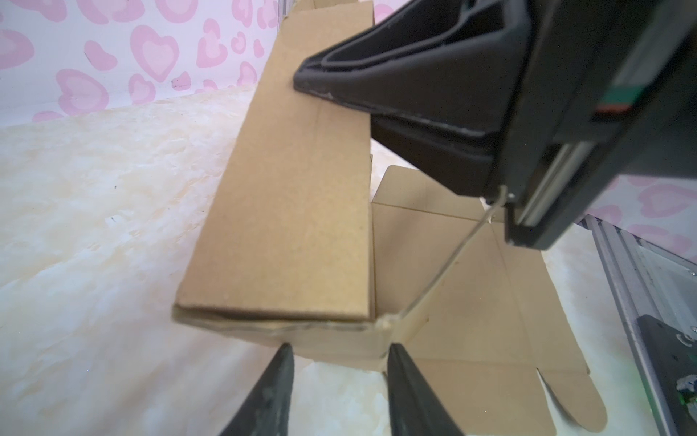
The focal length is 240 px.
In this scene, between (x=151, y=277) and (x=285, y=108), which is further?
(x=151, y=277)

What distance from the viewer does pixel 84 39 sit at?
1.090 ft

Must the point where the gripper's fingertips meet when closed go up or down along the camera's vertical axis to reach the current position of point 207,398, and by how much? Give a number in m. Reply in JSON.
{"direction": "down", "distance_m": 0.059}

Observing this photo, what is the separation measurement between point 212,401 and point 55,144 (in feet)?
1.129

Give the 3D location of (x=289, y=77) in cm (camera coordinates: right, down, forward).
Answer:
(-2.2, -5.7, 10.7)

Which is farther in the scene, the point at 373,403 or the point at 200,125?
the point at 200,125

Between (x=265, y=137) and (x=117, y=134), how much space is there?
371 mm

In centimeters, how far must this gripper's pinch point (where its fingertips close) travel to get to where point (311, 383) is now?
10.4

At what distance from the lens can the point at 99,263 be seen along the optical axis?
20.3 centimetres

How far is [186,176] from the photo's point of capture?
29.8 cm

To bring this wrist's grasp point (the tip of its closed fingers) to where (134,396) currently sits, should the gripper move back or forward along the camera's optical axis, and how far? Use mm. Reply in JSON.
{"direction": "forward", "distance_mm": 57}

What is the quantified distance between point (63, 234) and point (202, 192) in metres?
0.117

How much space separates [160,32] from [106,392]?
0.481m

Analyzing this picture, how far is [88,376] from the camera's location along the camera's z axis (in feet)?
0.502

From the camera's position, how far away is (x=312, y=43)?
124 mm

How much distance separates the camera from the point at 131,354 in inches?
6.51

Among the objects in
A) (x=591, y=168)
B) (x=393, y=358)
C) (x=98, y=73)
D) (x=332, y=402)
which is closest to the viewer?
(x=591, y=168)

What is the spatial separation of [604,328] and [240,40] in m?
0.730

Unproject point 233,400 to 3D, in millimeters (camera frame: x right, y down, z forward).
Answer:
(-69, 112, 160)

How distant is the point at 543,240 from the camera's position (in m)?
0.087

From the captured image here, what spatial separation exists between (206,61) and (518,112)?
0.582 meters

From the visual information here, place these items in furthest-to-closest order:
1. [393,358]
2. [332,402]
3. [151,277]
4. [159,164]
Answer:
[159,164], [151,277], [332,402], [393,358]

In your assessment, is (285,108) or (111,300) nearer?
(285,108)

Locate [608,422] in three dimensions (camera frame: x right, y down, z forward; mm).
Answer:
(224, 158, 202)

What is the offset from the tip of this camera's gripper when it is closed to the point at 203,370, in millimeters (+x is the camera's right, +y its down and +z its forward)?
(-92, 47, 74)

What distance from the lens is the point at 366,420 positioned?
16.8 cm

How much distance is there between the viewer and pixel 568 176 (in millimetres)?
68
